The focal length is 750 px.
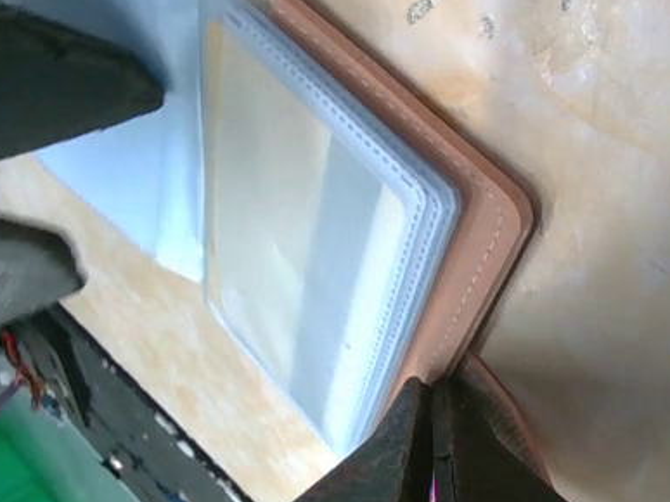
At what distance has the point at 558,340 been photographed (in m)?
0.118

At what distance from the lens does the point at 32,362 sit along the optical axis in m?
0.449

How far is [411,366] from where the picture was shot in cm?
14.5

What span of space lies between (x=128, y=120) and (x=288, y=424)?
101mm

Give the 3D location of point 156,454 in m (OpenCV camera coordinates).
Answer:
(-0.083, 0.097, 0.367)

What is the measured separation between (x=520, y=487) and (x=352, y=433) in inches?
3.33

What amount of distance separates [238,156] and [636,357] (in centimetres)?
8.8

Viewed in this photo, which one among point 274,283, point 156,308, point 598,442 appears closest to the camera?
point 598,442

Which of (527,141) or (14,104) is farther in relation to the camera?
(14,104)

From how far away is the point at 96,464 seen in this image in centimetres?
49.5

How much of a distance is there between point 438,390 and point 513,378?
14 millimetres

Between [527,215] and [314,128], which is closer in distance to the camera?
[527,215]

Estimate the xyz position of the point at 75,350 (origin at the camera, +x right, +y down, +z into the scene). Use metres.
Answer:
(-0.127, 0.050, 0.395)

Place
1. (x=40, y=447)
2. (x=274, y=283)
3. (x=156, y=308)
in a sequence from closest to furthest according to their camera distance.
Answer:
(x=274, y=283)
(x=156, y=308)
(x=40, y=447)

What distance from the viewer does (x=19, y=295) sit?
0.136 m

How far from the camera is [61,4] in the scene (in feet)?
0.627

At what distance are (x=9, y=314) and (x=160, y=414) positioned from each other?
21.0 cm

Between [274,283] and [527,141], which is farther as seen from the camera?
[274,283]

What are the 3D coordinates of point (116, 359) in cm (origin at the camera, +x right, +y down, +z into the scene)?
(-9.5, 4.9, 34.9)

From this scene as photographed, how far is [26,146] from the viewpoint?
184 millimetres

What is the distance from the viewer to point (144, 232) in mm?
217

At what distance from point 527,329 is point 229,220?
2.98 inches

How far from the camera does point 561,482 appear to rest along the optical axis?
13.5 cm
